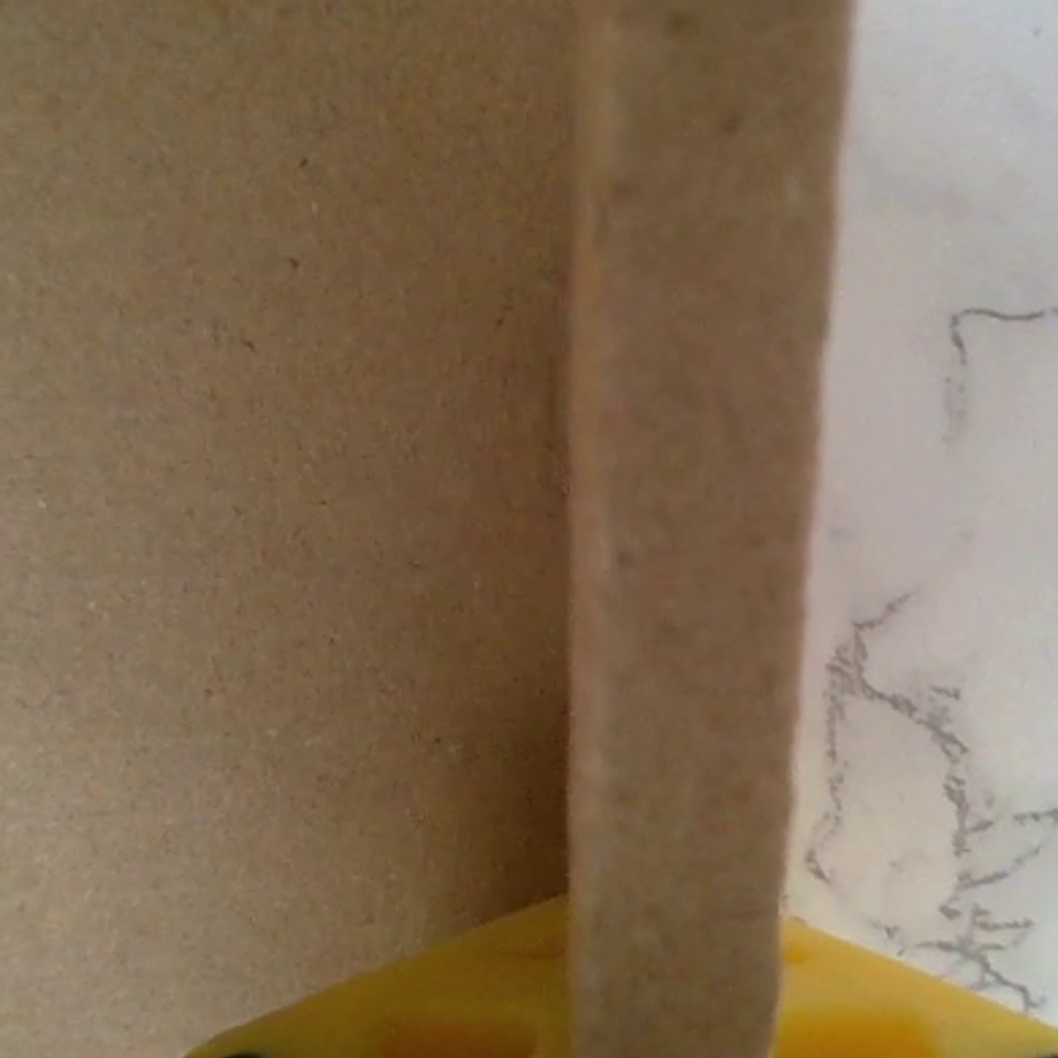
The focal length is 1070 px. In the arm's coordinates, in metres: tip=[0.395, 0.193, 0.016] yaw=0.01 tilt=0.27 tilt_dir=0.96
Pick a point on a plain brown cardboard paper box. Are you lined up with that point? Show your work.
Plain brown cardboard paper box: pixel (174, 174)
Where the gripper would land: (648, 925)
Gap right in the picture ~ -0.034 m
Gap up in the picture ~ 0.064 m
Picture right, in the arm's axes = (cos(yaw), sin(yaw)) = (cos(0.01), sin(0.01)) = (1.000, 0.010)
Picture up, in the arm's axes = (-sin(yaw), cos(yaw)) = (-0.010, 1.000)
Move = gap right * picture right + gap up * picture up = -0.034 * (1.000, 0.010) + 0.064 * (-0.010, 1.000) = (-0.035, 0.064) m
Target = tip + move = (0.395, 0.193) + (-0.035, 0.064) = (0.360, 0.257) m
Length of the move = sqrt((-0.035)**2 + 0.064**2) = 0.073 m
Lined up (within 0.02 m)? 0.073 >= 0.02, so no
